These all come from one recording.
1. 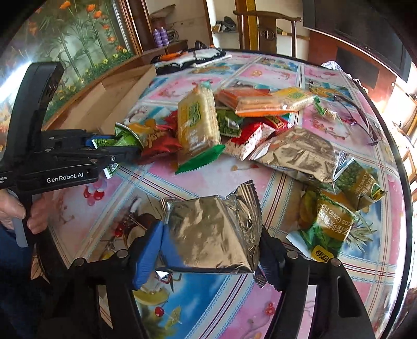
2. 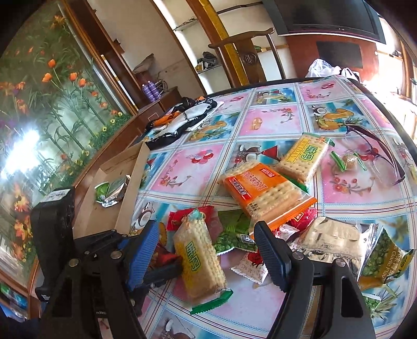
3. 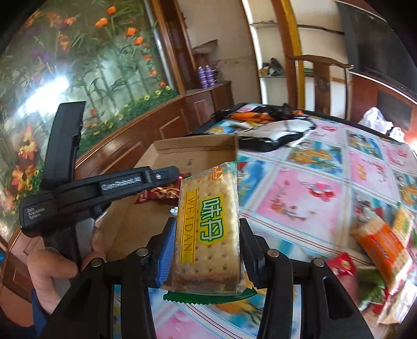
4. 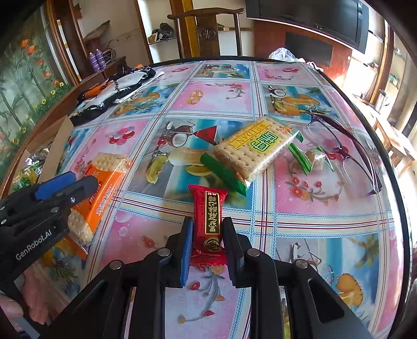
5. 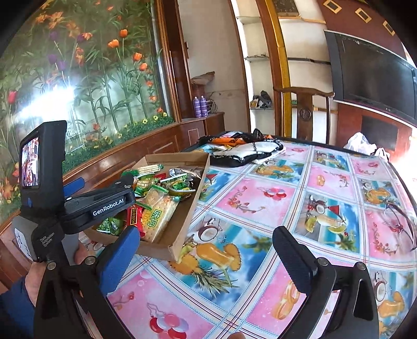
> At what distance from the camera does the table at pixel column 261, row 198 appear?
About 0.298 meters
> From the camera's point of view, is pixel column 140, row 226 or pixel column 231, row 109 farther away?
Pixel column 231, row 109
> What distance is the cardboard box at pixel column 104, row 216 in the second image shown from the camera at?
About 0.320 meters
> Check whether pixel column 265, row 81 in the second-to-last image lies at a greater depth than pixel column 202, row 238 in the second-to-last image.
Yep
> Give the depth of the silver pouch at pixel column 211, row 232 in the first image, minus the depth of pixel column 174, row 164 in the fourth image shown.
-0.074 meters
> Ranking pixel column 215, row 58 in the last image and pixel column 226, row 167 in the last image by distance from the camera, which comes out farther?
Pixel column 215, row 58 in the last image
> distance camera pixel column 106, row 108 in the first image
About 0.312 meters
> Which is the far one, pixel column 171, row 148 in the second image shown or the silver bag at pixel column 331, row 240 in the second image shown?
Pixel column 171, row 148 in the second image shown
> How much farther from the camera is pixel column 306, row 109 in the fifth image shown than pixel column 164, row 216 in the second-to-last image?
0.732 meters
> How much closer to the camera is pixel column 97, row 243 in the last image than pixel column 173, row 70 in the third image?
0.855 meters
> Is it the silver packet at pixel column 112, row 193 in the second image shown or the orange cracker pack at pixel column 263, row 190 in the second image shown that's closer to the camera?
The orange cracker pack
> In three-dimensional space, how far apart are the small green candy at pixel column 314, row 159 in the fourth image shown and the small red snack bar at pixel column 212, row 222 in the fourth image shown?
About 0.113 meters
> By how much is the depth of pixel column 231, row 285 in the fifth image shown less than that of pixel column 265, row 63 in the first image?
0.198 meters
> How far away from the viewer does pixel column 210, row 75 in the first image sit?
About 0.323 meters
